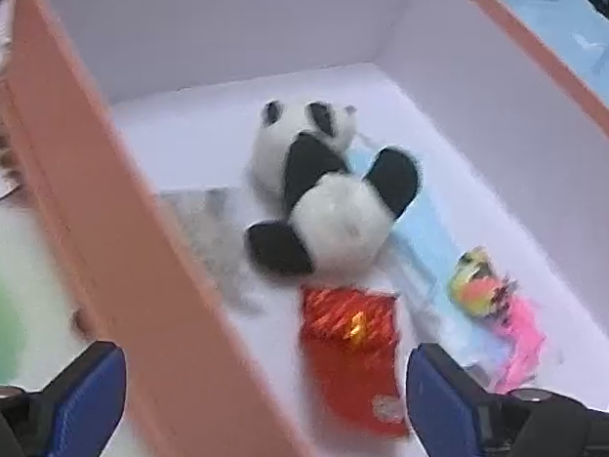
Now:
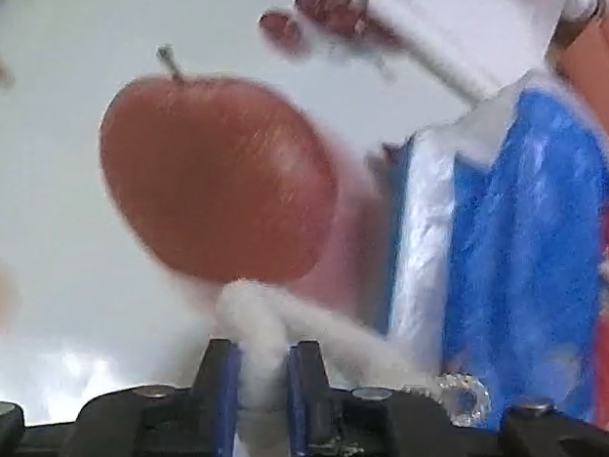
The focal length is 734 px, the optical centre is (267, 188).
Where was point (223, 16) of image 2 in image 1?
out of view
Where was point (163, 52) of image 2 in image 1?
out of view
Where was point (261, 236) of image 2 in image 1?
out of view
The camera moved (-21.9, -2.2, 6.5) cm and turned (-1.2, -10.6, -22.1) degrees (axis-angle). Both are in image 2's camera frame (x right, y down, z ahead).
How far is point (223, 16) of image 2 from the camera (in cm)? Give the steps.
Same point in image 1: out of view, so can't triangulate
Depth by eye ≈ 28.6 cm
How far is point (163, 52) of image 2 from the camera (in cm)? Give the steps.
Same point in image 1: out of view, so can't triangulate
Depth by eye ≈ 26.3 cm
